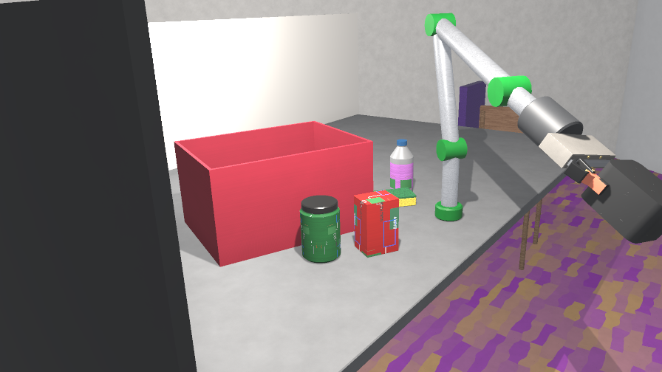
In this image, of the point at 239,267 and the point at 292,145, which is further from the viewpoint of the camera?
the point at 292,145

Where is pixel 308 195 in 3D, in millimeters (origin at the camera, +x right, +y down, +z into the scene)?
(-52, 21, 1179)

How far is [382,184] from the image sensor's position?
1599mm

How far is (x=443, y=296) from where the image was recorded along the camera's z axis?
8.848 feet

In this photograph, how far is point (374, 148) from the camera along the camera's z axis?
2.01 metres

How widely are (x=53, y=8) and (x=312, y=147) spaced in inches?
40.86

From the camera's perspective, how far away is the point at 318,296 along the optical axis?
0.99 metres

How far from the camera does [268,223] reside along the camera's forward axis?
1147mm

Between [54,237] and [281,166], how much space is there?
56.0 centimetres

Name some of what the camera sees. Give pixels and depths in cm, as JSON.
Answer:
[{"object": "jar", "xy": [320, 229], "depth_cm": 108.6}, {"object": "bin", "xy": [629, 201], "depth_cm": 72.6}, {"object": "bottle", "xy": [401, 167], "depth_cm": 147.7}, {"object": "box", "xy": [376, 223], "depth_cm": 111.8}]

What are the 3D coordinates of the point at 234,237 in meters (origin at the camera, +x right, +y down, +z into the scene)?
(-0.209, 0.111, 1.115)

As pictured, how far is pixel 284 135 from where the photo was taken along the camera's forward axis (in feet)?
4.71

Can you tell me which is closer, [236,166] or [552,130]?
[552,130]

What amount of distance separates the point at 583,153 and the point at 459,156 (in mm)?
476

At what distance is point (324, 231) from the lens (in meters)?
1.09

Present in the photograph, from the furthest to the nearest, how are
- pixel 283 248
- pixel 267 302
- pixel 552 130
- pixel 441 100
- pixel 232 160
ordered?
pixel 232 160 → pixel 441 100 → pixel 283 248 → pixel 267 302 → pixel 552 130

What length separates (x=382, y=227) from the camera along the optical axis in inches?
44.40

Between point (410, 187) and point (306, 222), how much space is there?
50.8 cm
